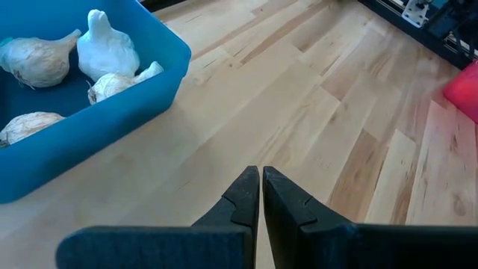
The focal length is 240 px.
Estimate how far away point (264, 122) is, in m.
0.282
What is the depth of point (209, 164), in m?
0.233
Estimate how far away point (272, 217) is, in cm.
8.4
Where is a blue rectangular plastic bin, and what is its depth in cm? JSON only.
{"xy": [48, 152], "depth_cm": 15.7}
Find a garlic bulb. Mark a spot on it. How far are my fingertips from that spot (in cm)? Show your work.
Where the fingertips would meet: pixel (263, 178), depth ≈ 11.0 cm
Garlic bulb: pixel (33, 57), depth ≈ 19.1 cm
Forward = object depth − fingertip depth = 19.1 − 11.0 = 8.1 cm
Right of the fingertips ≈ -17.5 cm
Down from the fingertips ≈ -8.2 cm
Distance = √(forward² + right² + down²) = √(8.1² + (-17.5)² + (-8.2)²) = 21.0 cm
